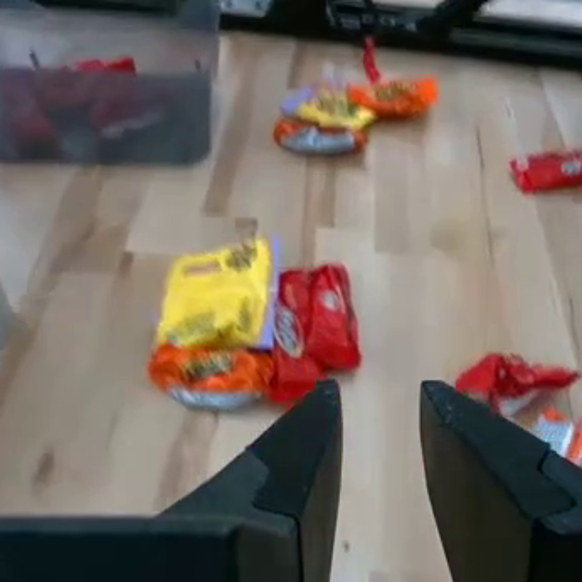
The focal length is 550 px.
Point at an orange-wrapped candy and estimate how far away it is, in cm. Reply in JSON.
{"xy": [217, 379], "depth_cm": 30.4}
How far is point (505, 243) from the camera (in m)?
0.416
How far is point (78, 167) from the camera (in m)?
0.425
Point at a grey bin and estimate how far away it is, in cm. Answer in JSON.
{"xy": [46, 111], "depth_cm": 38.5}
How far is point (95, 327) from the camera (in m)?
0.337
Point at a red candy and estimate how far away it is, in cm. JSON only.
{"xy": [550, 170], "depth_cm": 45.7}
